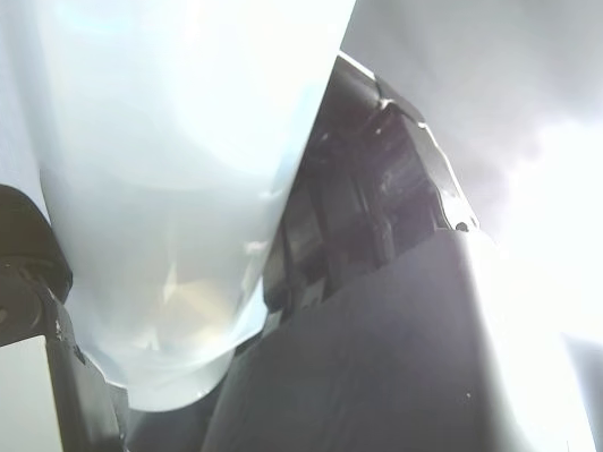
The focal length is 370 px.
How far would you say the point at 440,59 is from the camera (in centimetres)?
29.9

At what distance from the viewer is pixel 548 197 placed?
33.1cm

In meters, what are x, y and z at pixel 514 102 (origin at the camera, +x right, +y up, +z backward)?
(0.172, 0.100, -0.293)

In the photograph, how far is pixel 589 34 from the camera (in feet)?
0.807

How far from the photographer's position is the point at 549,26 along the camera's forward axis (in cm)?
25.5

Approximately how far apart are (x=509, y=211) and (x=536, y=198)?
1.05 inches

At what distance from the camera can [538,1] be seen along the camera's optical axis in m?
0.251

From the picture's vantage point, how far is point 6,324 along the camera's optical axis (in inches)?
2.79

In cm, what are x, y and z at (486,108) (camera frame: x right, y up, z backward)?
(15.5, 9.9, -30.5)

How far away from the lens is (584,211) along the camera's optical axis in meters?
0.325

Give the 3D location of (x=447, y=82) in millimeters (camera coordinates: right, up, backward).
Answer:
(122, 120, -306)

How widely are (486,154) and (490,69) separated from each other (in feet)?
0.245

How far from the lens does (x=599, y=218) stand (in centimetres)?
32.4

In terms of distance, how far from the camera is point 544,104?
28.5 centimetres

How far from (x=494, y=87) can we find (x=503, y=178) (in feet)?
0.281

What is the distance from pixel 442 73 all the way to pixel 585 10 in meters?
0.100
